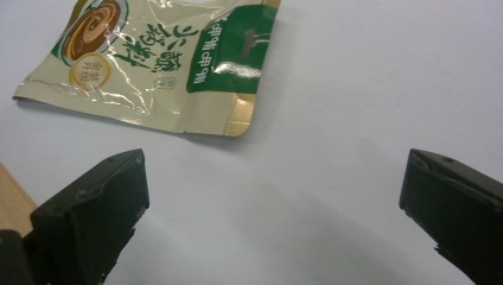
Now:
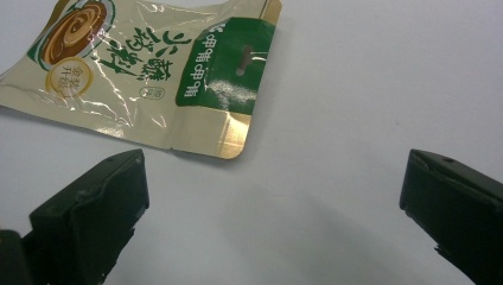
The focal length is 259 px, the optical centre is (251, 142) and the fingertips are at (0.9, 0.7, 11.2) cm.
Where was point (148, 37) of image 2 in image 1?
[160, 32]
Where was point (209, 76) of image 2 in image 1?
[216, 62]
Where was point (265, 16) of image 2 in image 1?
[267, 1]
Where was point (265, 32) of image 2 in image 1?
[266, 16]
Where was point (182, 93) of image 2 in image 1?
[191, 80]
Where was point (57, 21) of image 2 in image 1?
[76, 21]
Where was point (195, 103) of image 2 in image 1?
[204, 89]
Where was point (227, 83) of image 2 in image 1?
[232, 66]
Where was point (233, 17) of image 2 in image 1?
[237, 6]
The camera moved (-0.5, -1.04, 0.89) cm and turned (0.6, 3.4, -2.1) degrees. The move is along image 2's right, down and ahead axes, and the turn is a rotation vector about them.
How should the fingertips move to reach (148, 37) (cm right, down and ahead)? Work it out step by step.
Match in image 1: (160, 32)
Lens distortion: small
Without the rotation = (160, 32) rotated by (-0.6, -3.4, 2.1) degrees = (147, 29)
Shift in y = 29 - 37 = -8 px, too small to triangulate
Estimated depth: about 19.1 cm
Right of the camera = (x - centre x) * depth / focal length = (148 - 251) * 19.1 / 259 = -7.6 cm
Down from the camera = (y - centre y) * depth / focal length = (37 - 142) * 19.1 / 259 = -7.7 cm
Offset = (right, down, depth) - fingertips = (-7.6, -7.7, 19.1) - (0.9, 0.7, 11.2) = (-8.5, -8.4, 7.9) cm
Would closing now pinch that exact spot? no
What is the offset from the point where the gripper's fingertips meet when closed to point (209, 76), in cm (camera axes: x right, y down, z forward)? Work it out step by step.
Match in image 1: (216, 62)
Lens distortion: small
Without the rotation = (216, 62) rotated by (-0.6, -3.4, 2.1) degrees = (203, 63)
Shift in y = 63 - 76 = -13 px
Pixels from centre = 63 - 142 = -79 px
Depth = (focal length * move down - pixels from centre * move ahead) / shift = (259 * (-1.04) - (-79) * 0.89) / (-13) = (-269.36 - (-70.31)) / (-13) = -199.05 / (-13) = 15.3 cm
Right of the camera = (x - centre x) * depth / focal length = (209 - 251) * 15.3 / 259 = -2.5 cm
Down from the camera = (y - centre y) * depth / focal length = (76 - 142) * 15.3 / 259 = -3.9 cm
Offset = (right, down, depth) - fingertips = (-2.5, -3.9, 15.3) - (0.9, 0.7, 11.2) = (-3.4, -4.6, 4.1) cm
Would closing now pinch that exact spot? no
